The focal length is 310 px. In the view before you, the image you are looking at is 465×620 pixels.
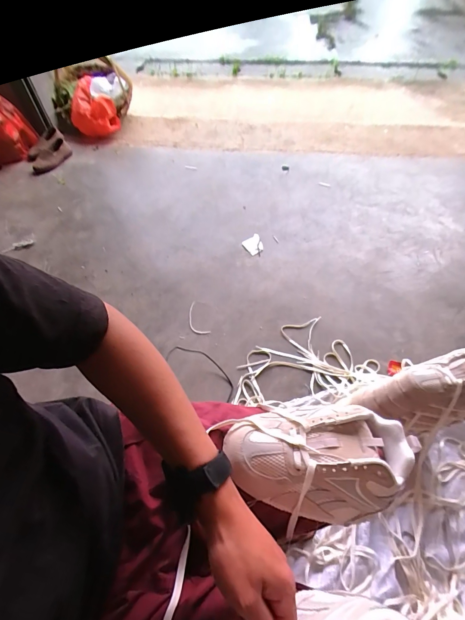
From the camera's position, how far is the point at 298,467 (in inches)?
15.73

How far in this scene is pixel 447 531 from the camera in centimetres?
75.7

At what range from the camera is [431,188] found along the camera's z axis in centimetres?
138.2

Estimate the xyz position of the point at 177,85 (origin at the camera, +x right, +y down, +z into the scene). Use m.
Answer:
(-0.281, -1.144, 1.595)

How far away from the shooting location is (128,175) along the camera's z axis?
144.3 cm

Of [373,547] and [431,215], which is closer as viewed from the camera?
[373,547]

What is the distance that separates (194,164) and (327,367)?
107.2 cm

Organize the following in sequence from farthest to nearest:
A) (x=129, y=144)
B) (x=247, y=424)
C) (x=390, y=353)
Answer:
1. (x=129, y=144)
2. (x=390, y=353)
3. (x=247, y=424)

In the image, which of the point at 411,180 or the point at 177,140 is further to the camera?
the point at 177,140

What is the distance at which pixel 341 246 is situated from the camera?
1.292m

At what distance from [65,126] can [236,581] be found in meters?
1.769

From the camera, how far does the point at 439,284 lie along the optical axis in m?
1.182

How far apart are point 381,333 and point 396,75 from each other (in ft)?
6.119

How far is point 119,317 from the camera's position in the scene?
352mm

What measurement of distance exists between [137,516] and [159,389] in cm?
19.6

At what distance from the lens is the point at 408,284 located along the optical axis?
1179 mm

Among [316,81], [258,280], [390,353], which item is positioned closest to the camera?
[390,353]

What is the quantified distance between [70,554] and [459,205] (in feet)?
5.560

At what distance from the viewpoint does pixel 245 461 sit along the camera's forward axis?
1.314 feet

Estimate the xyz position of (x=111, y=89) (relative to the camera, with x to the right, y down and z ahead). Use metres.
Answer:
(-0.520, -0.948, 1.349)

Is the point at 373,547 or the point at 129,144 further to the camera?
the point at 129,144

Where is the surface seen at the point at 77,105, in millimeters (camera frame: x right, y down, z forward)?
(-680, -897, 1374)

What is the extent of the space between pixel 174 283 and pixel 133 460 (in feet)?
2.712
